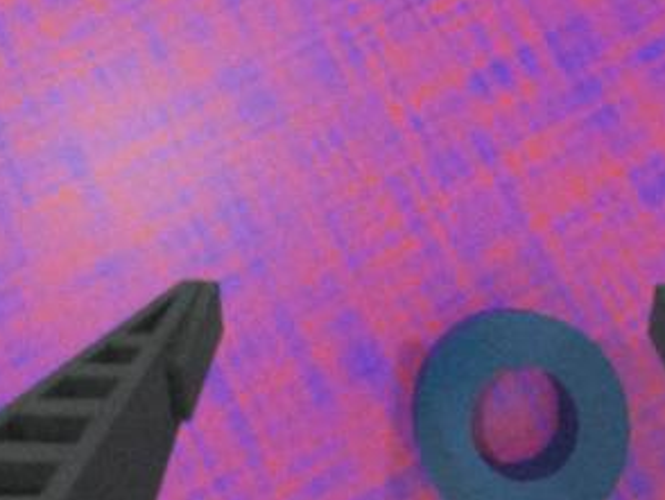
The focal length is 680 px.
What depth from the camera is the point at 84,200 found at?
0.746 ft

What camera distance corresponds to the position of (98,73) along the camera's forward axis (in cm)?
22.8

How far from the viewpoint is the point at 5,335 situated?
228 millimetres

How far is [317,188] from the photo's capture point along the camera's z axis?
0.741 ft

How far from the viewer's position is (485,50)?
0.225 m

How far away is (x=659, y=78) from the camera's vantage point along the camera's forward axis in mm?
224

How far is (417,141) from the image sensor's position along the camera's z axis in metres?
0.225
